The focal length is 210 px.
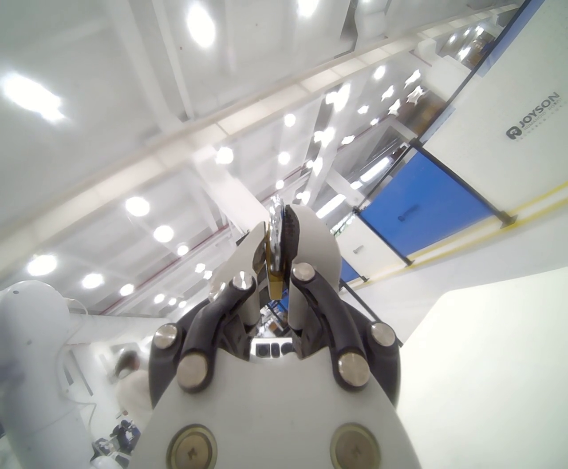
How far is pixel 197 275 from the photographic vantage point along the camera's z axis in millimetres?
6096

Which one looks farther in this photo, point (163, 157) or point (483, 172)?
point (163, 157)

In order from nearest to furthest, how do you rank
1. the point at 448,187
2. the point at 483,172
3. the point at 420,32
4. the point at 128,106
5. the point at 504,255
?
the point at 504,255 → the point at 483,172 → the point at 448,187 → the point at 128,106 → the point at 420,32

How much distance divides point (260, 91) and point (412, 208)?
2774 millimetres

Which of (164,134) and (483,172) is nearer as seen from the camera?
(483,172)

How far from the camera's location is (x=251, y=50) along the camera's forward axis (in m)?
2.849

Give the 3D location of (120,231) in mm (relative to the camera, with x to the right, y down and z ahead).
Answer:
(-2714, 109, 3445)

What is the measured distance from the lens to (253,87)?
3.276 meters

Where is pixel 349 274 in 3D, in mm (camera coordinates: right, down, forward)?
(1370, 1041, 4489)

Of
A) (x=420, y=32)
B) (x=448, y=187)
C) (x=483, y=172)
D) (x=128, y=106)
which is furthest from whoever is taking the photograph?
(x=420, y=32)

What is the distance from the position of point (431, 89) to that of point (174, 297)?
8.269 m

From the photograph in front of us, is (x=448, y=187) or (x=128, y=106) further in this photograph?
(x=128, y=106)

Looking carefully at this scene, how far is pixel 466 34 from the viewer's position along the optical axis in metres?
4.224

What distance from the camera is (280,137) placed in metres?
4.184

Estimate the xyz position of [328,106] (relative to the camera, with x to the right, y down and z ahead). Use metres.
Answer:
(0.929, -2.445, 4.401)

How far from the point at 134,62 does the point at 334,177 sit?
4.813 m

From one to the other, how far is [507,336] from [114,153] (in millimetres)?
3679

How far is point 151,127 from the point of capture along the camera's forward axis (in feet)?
9.104

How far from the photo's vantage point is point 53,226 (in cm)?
230.7

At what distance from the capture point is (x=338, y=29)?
3.385 meters

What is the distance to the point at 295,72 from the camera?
138.84 inches

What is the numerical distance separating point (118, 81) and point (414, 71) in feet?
18.181

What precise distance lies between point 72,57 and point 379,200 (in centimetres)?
371.0
